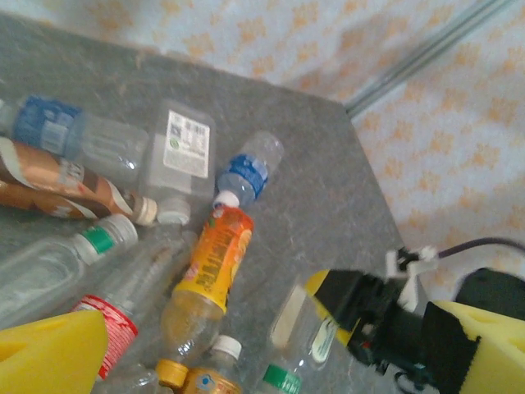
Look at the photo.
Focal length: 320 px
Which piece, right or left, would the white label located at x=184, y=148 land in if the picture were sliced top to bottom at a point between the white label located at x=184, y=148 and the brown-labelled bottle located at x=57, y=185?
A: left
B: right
B
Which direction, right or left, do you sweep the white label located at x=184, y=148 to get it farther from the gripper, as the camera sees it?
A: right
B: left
B
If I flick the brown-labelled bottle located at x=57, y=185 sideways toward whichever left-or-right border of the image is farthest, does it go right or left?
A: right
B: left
A
